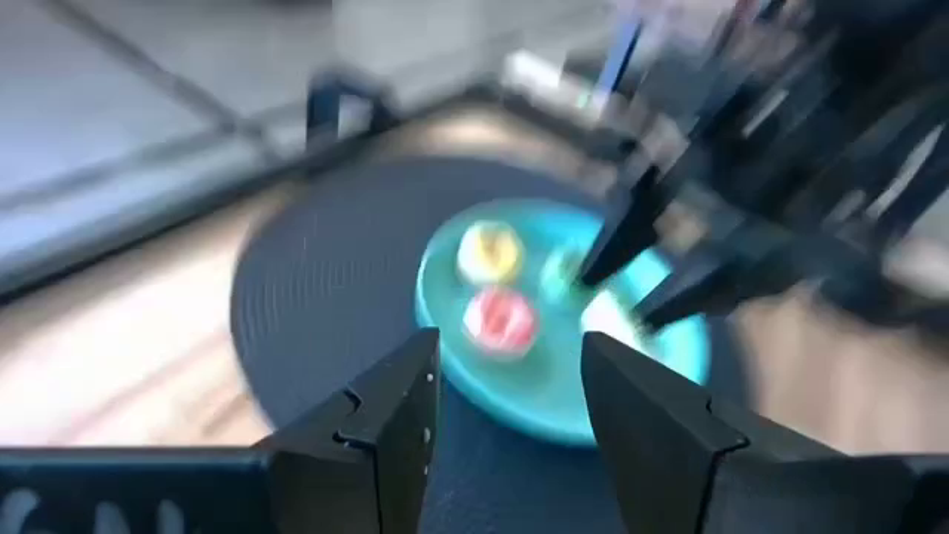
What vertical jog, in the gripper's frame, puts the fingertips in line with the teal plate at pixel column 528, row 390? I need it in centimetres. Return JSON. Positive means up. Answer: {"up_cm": -12.1}
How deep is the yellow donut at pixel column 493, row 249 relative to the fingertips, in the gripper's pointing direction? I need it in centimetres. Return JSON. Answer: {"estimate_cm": 27.4}
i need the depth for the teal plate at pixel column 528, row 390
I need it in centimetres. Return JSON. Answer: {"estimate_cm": 30.6}
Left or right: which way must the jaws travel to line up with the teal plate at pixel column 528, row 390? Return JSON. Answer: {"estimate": "right"}
